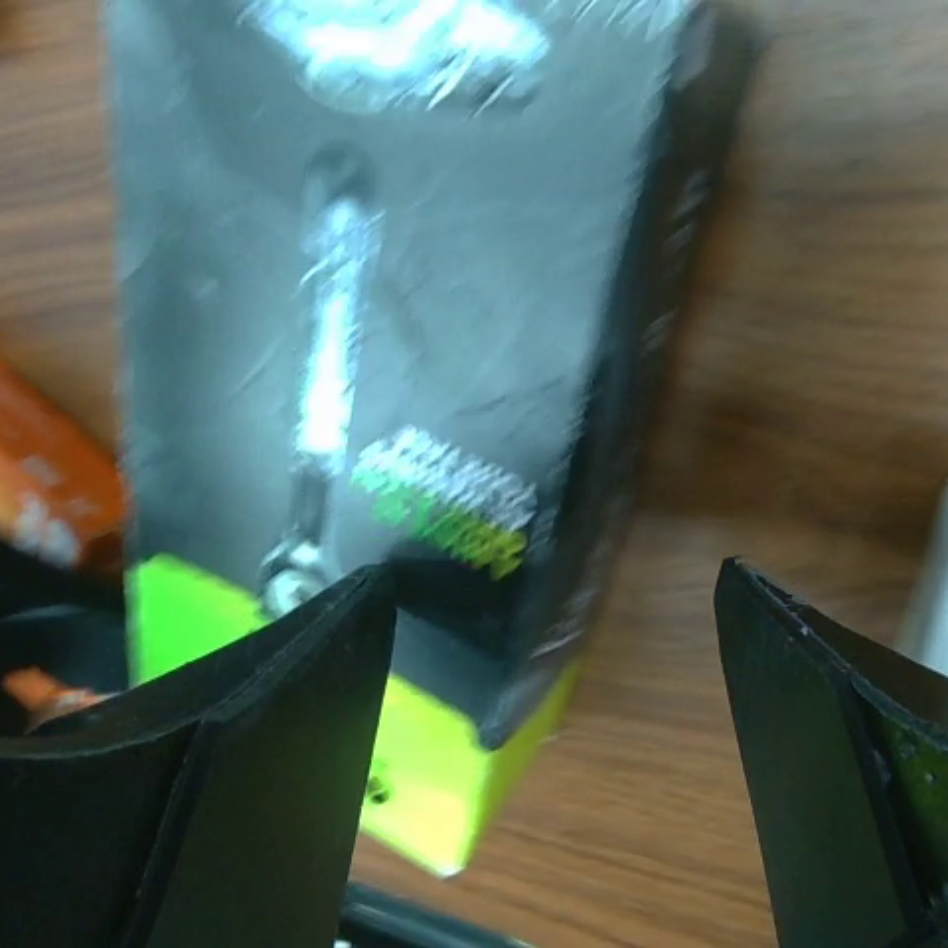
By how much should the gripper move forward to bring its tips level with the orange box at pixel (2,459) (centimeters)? 7.6
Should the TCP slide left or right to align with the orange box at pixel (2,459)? left
